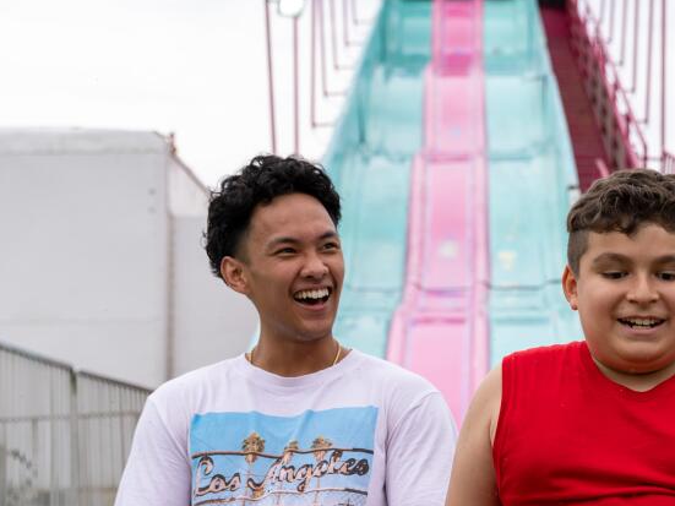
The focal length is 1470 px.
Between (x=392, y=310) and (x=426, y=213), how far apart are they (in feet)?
7.12

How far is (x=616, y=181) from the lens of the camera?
8.99 ft

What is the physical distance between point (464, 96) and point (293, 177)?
1297 cm

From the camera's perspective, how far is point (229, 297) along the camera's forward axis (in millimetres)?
14285

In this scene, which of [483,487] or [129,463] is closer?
[483,487]

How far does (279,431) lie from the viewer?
3.22 metres

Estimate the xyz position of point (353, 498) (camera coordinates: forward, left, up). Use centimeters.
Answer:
(315, -3, -53)

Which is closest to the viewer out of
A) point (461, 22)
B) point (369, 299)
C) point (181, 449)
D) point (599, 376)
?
point (599, 376)

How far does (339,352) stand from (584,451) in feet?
2.98

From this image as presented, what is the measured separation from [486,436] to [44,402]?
20.1ft

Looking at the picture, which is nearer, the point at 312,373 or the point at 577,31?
the point at 312,373

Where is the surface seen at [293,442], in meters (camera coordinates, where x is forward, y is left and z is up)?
(3.20, 0.10, -0.41)

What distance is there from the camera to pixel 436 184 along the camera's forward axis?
45.3 feet

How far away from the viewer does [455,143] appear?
1504 centimetres

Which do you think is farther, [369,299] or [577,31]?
[577,31]

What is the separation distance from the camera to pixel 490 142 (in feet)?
49.2

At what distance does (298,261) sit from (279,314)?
13 centimetres

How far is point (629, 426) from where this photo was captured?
8.77 feet

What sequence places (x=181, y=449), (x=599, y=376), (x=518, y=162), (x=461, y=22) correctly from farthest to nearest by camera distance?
(x=461, y=22)
(x=518, y=162)
(x=181, y=449)
(x=599, y=376)

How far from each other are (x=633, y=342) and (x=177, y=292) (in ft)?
38.6

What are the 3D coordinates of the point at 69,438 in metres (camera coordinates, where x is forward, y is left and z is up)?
(8.82, 1.58, -1.10)

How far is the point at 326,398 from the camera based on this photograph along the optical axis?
3282 millimetres

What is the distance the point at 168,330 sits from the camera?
14.2 m
